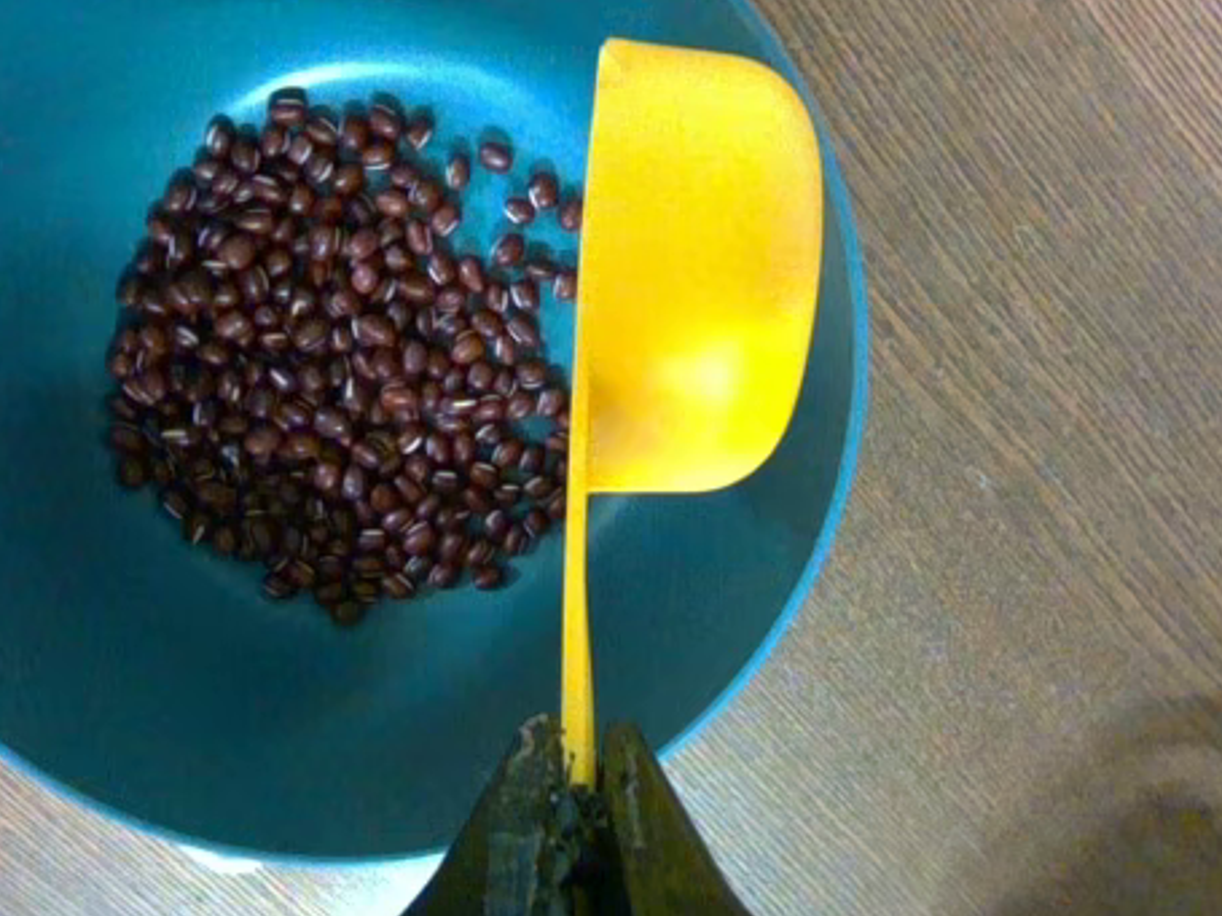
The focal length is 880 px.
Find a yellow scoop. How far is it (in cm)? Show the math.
Position in the image: (702, 151)
Edge pixels: (573, 410), (784, 428)
Apparent size = √((784 − 573)² + (428 − 410)²) = 212 px
Real size ≈ 2.7 cm
Distance from the camera = focal length × real size ÷ apparent size = 880 × 2.7 ÷ 212 = 11.2 cm
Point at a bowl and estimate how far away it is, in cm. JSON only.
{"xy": [286, 737], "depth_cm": 17.4}
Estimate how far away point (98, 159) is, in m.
0.17
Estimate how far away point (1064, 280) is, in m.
0.25
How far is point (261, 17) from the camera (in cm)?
16.9
